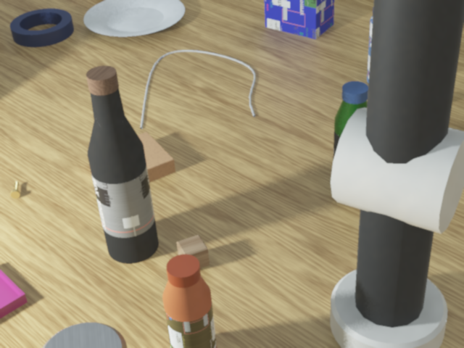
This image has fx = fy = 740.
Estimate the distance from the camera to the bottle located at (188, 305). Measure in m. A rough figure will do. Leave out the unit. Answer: 0.7
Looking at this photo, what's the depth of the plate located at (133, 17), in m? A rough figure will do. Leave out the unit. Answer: 1.4
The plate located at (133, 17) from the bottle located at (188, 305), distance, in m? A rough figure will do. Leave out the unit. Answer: 0.8
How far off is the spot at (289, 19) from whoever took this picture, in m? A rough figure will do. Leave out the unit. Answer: 1.3
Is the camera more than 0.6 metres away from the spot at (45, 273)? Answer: Yes.
